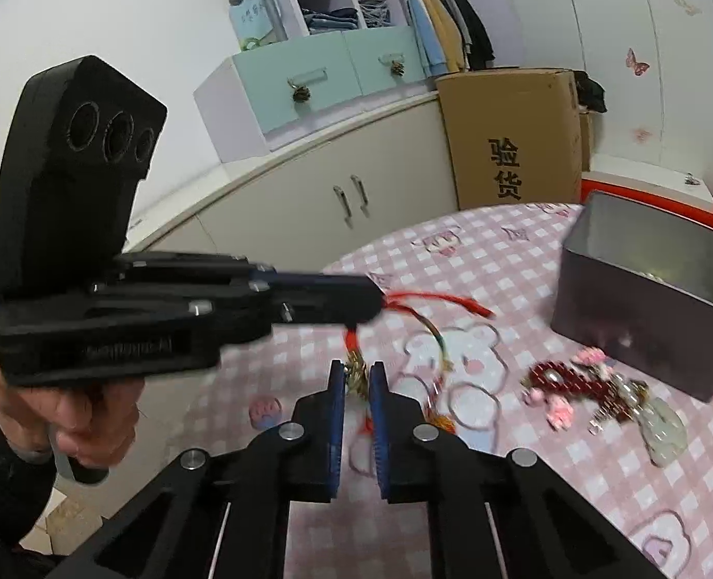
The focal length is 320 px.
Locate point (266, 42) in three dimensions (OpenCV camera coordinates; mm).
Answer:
(-283, -780, 754)

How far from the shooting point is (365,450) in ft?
0.55

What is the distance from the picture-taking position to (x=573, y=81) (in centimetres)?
74.2

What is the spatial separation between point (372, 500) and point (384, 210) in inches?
34.15

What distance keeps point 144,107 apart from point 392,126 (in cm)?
88.6

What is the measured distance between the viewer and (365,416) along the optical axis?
18.5cm

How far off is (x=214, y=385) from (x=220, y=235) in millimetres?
459

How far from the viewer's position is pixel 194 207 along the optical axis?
0.57m

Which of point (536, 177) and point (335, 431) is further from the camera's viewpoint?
point (536, 177)

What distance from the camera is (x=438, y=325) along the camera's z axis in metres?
0.23

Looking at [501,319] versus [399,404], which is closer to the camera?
[399,404]

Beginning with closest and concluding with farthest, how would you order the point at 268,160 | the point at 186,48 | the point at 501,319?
the point at 501,319 < the point at 268,160 < the point at 186,48

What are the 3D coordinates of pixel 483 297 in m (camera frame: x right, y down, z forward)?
(0.098, 0.006, 0.234)

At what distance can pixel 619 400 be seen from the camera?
0.412ft

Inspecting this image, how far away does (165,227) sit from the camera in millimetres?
541

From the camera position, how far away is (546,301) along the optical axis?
0.688ft

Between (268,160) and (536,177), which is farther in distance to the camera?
(536,177)

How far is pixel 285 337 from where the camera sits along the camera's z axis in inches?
10.40

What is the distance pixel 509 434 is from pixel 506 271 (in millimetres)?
145

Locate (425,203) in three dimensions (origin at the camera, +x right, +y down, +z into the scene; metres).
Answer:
(0.237, -0.298, 1.057)

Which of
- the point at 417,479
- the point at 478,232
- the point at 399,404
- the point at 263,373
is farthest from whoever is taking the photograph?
the point at 478,232

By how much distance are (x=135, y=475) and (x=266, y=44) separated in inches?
50.85

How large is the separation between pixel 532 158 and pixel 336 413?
1.04 metres
